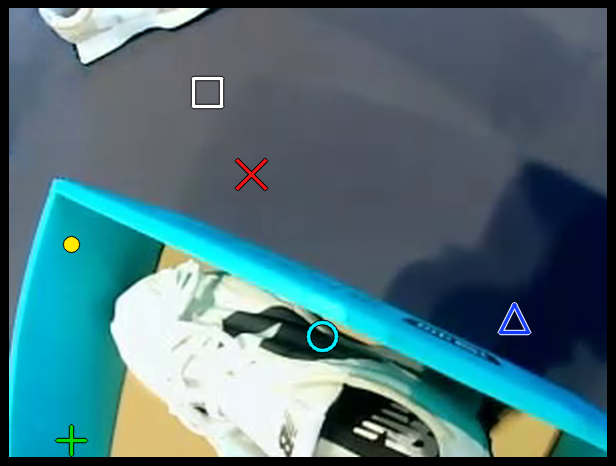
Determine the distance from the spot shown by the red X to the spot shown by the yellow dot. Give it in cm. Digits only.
15.5
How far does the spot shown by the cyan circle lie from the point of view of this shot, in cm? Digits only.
24.6
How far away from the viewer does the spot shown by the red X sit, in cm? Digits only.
35.5
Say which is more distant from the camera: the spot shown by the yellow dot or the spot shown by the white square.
spot shown by the white square
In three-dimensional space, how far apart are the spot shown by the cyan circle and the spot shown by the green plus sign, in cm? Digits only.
26.0
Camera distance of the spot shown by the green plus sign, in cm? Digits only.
30.4
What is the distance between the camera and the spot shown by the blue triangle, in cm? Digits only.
26.3
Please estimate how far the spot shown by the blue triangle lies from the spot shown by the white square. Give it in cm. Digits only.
33.8
